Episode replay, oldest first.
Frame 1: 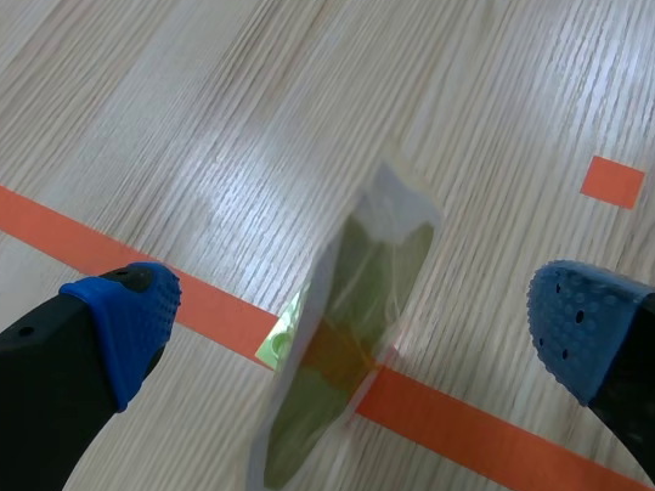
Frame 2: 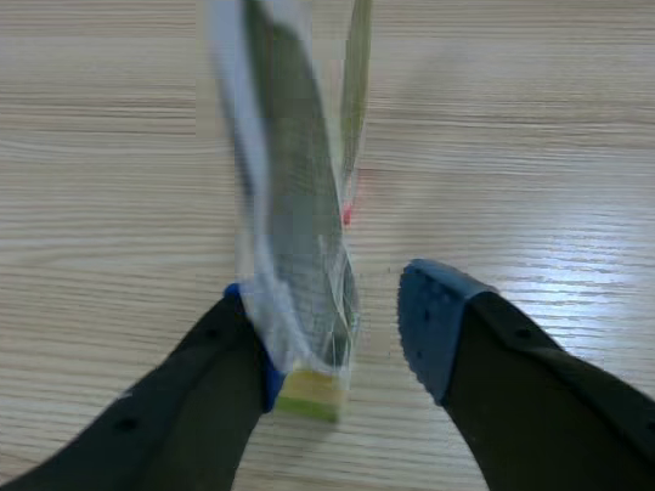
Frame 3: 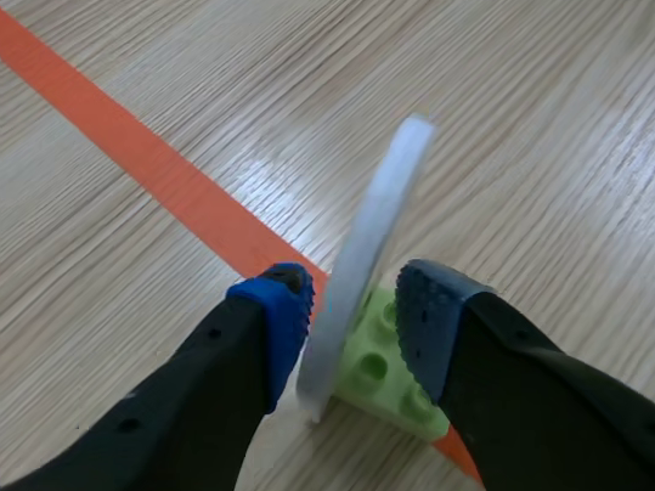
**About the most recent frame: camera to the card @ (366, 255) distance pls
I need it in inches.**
3.9 inches

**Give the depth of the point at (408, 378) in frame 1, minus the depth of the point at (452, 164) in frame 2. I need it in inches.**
-2.3 inches

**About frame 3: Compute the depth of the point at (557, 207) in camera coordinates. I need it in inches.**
7.0 inches

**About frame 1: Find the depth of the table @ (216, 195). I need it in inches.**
8.8 inches

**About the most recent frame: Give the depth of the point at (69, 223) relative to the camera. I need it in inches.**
7.4 inches

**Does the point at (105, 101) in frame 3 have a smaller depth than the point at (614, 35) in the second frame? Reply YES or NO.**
YES

